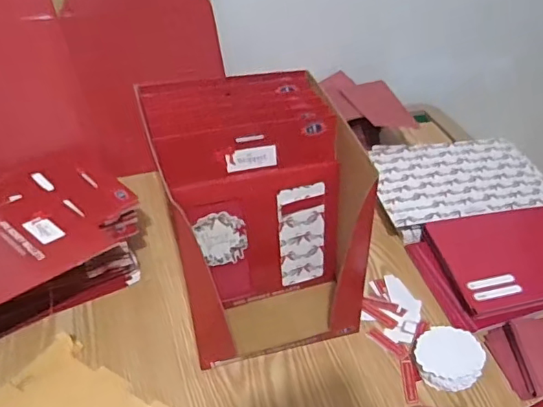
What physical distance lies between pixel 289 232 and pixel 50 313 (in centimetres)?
30.9

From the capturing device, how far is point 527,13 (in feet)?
3.984

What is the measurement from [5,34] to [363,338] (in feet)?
2.131

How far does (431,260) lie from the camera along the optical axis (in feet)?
2.229

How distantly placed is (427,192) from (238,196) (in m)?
0.330

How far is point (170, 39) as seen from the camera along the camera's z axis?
0.875 meters

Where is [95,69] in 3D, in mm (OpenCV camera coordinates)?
(-251, -188, 860)

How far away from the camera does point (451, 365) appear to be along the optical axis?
0.527 m

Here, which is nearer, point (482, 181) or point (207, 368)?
point (207, 368)

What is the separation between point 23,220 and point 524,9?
1.139 metres

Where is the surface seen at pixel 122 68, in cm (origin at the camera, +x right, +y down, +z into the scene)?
(-21.6, -19.3, 86.8)

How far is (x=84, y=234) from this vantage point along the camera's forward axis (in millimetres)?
649

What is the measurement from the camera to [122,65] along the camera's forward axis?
0.867 metres

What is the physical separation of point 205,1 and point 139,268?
0.429 metres

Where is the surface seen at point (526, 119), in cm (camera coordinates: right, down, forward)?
(67.7, -21.8, 132.7)

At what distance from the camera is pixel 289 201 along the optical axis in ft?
1.935

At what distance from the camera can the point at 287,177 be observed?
1.913ft

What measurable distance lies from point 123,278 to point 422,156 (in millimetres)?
495

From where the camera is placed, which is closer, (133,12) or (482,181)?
(482,181)

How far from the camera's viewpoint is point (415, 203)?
2.438 feet

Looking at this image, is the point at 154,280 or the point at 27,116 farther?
the point at 27,116

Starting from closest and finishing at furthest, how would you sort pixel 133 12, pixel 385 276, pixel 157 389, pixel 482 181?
pixel 157 389, pixel 385 276, pixel 482 181, pixel 133 12

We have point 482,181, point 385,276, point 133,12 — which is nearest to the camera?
point 385,276
